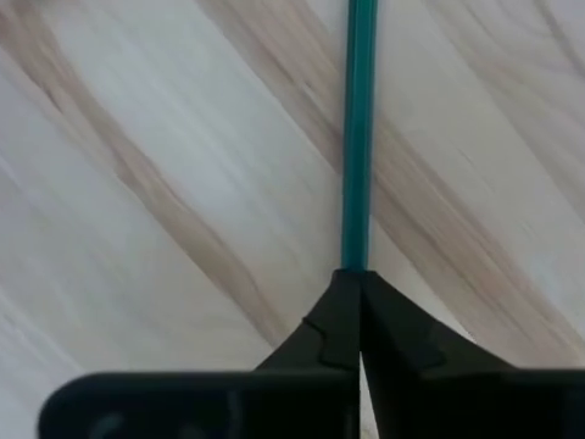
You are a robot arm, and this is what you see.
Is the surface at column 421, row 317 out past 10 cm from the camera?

No.

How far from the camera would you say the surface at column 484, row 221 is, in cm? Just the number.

10.0

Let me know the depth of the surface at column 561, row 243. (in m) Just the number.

0.101

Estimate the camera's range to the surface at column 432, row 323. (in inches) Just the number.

2.8

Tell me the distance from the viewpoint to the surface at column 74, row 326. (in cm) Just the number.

10.8

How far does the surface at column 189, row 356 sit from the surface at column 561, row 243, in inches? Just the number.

4.1

